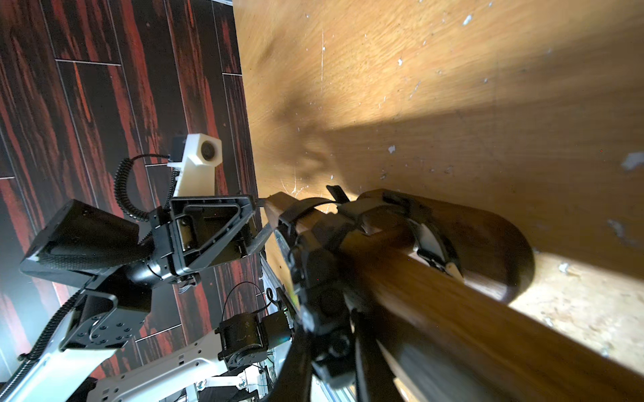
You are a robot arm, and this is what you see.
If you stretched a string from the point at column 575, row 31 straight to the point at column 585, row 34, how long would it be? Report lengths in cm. 0.3 centimeters
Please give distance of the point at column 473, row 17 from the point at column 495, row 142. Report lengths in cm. 6.1 centimeters
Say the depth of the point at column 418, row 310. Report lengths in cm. 6.7 centimeters
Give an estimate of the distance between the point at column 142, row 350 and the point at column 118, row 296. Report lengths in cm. 61.4 centimeters
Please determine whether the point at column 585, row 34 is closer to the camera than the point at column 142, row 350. yep
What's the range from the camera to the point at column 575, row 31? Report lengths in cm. 8.7 centimeters
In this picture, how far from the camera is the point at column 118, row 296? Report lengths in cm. 24.2 centimeters
